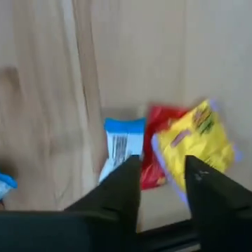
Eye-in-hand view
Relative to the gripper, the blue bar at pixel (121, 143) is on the left.
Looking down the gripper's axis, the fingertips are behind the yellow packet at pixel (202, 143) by 10 cm.
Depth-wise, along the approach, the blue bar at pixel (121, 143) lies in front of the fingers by 7 cm.
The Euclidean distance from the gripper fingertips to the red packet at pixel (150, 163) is 10 cm.
